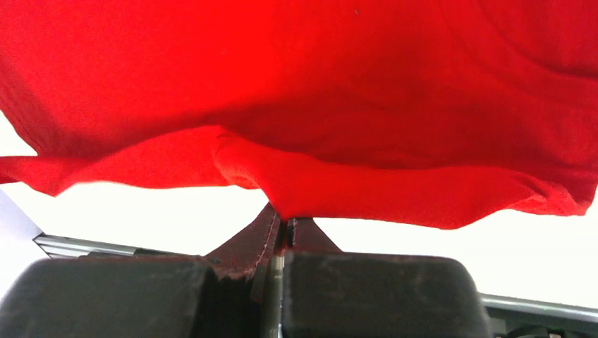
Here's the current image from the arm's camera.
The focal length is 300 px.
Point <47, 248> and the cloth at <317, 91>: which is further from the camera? Point <47, 248>.
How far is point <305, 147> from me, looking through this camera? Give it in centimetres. About 24.0 cm.
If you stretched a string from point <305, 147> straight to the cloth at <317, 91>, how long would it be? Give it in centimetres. About 4.5 cm.
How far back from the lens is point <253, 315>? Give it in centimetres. About 6.3 cm.
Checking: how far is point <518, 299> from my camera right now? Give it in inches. About 10.4 in.
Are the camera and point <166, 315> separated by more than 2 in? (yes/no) No.
